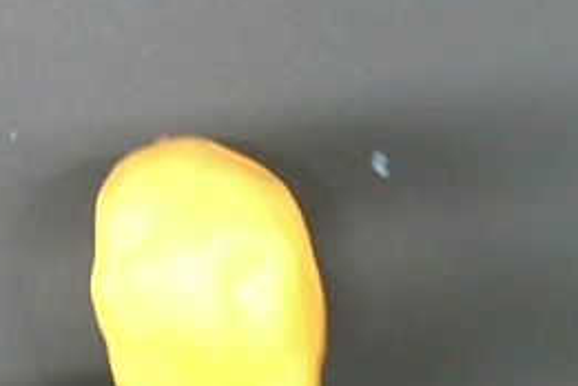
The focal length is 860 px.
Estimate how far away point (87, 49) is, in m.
0.24
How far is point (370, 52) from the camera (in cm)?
24.2
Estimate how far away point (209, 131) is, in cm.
24.6
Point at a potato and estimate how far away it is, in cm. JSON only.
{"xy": [211, 311], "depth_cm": 20.2}
